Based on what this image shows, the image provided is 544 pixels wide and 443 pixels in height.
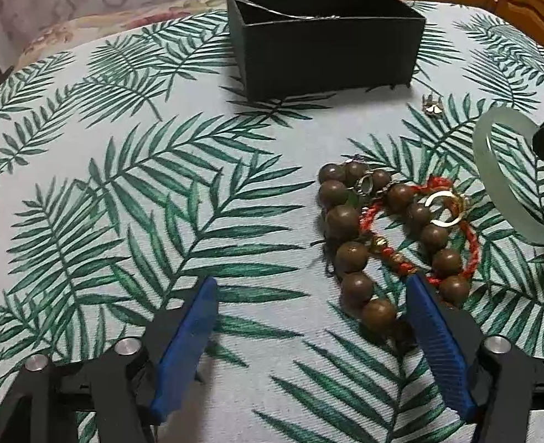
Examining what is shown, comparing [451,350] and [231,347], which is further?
[231,347]

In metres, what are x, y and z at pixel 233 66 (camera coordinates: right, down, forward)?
(-0.034, -0.122, 0.252)

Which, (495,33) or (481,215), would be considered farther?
(495,33)

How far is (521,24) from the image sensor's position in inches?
36.18

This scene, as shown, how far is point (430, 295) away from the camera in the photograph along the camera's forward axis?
0.323 ft

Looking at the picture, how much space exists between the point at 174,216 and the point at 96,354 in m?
0.079

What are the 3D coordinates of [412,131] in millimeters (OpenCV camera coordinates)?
(89, -57, 200)

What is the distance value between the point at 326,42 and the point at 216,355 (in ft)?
0.612

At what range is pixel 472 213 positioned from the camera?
0.161m

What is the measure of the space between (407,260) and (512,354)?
0.270 ft

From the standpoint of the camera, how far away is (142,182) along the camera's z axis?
183 millimetres

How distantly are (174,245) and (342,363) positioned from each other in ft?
0.303

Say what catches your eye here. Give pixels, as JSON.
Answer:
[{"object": "wooden bead bracelet", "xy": [358, 241]}, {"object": "red cord bracelet", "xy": [425, 235]}, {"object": "gold ring", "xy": [444, 209]}]

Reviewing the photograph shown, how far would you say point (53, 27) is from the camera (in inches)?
39.39

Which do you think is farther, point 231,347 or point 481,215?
point 481,215

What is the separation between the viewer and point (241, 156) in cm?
19.2

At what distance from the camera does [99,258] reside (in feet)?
0.510

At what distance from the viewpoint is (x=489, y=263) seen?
143 mm
